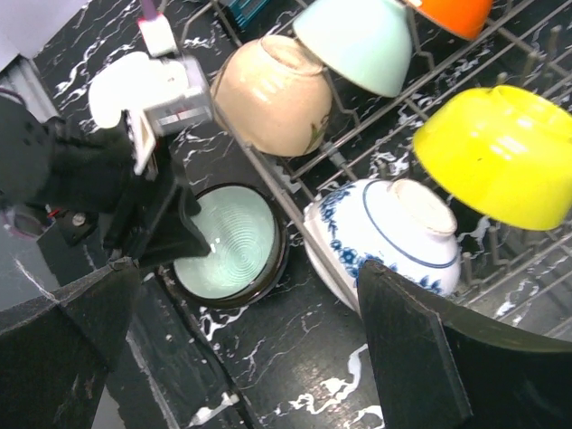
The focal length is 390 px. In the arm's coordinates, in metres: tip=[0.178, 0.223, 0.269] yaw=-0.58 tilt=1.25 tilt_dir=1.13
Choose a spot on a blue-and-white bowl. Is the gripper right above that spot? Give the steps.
Blue-and-white bowl: pixel (380, 219)
Where the gripper would land: (353, 326)
Gap right in the image ~ 0.046 m
Gap up in the image ~ 0.049 m
Image right, in the arm's axes = (cos(yaw), sin(yaw)) = (cos(-0.58), sin(-0.58)) = (0.836, -0.548)
Image up, in the arm's axes = (-sin(yaw), cos(yaw)) = (0.548, 0.836)
Move = gap right * image right + gap up * image up = 0.046 * (0.836, -0.548) + 0.049 * (0.548, 0.836) = (0.065, 0.016) m
New position = tip + move = (0.178, 0.223) + (0.065, 0.016) = (0.243, 0.239) m
Distance to move = sqrt(0.065**2 + 0.016**2) = 0.067 m
Lined up (within 0.02 m)? 0.067 >= 0.02, so no
